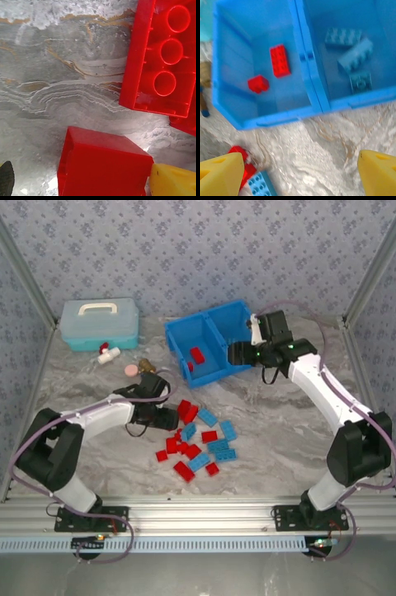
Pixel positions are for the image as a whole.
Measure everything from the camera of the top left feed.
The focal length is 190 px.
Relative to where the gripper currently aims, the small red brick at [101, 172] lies 1 centimetre right and 1 centimetre up.
